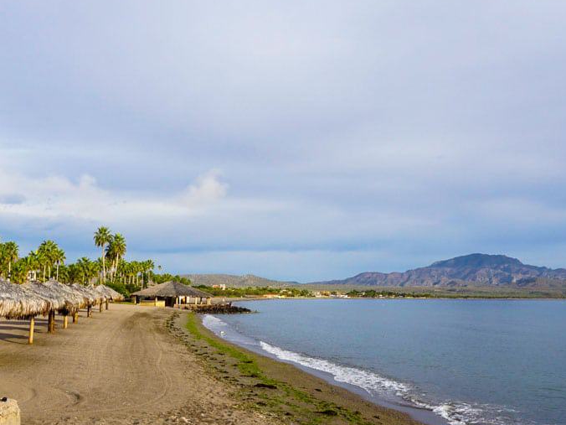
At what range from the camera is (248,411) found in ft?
51.9

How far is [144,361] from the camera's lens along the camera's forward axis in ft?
78.4

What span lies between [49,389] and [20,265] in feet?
245

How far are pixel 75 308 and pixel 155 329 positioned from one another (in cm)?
776

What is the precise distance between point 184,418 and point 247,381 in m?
8.14

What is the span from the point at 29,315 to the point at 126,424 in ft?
51.2

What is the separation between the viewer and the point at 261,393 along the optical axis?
19.2 metres

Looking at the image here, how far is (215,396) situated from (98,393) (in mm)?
3705

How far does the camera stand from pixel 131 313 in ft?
197

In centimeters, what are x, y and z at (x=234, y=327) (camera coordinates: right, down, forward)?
(-548, 1349, 5965)

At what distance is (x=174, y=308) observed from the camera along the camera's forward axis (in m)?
78.2

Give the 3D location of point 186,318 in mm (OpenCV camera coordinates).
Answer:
(-11083, 12460, 59966)

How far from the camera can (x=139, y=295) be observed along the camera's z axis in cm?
8015

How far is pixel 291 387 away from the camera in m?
21.4

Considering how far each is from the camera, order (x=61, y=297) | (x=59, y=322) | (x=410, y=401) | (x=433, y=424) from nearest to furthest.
(x=433, y=424)
(x=410, y=401)
(x=61, y=297)
(x=59, y=322)

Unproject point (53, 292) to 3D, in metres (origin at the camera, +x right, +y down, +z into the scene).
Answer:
(-12.72, 4.53, 29.57)

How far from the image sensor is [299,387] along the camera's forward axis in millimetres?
21747

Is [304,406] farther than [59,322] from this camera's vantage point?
No

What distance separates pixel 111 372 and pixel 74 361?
286 cm

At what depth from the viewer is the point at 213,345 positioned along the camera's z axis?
34281 millimetres

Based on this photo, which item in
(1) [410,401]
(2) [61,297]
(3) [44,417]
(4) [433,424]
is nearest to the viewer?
(3) [44,417]

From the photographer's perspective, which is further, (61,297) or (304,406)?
(61,297)

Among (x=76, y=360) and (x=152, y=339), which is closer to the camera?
(x=76, y=360)
